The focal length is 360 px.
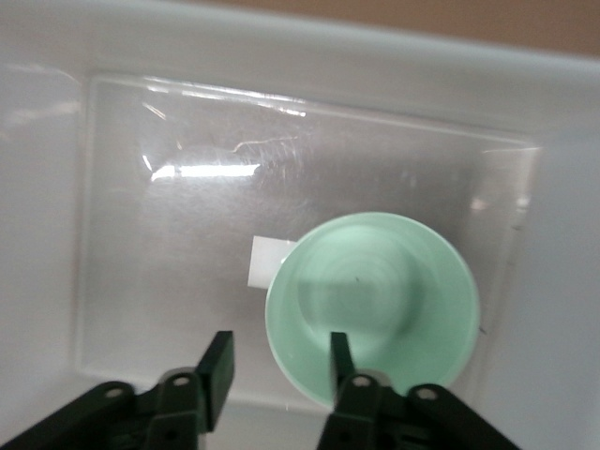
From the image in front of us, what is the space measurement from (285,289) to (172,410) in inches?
5.51

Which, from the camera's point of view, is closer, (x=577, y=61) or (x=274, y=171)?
(x=577, y=61)

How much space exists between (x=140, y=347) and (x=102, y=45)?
0.648ft

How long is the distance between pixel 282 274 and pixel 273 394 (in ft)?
0.347

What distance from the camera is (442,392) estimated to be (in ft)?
0.357

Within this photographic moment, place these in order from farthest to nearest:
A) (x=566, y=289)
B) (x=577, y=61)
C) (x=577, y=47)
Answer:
(x=577, y=47)
(x=566, y=289)
(x=577, y=61)

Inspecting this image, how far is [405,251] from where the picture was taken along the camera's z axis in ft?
0.807

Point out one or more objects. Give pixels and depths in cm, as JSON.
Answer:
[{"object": "white label", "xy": [268, 264], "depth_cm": 25.2}, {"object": "box", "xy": [308, 56], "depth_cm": 16.1}]

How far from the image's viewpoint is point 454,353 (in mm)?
208

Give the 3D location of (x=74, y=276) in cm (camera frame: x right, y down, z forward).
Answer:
(-16.1, 3.3, 25.5)

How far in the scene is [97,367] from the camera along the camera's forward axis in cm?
26.6

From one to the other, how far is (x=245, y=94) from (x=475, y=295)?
183mm

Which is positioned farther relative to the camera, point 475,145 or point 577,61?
point 475,145

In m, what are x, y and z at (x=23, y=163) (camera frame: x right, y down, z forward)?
(-0.153, -0.036, 0.197)

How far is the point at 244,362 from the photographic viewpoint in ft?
0.864

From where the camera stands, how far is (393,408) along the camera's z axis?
4.33 inches

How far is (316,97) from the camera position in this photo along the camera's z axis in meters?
0.226

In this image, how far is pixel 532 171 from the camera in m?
0.235
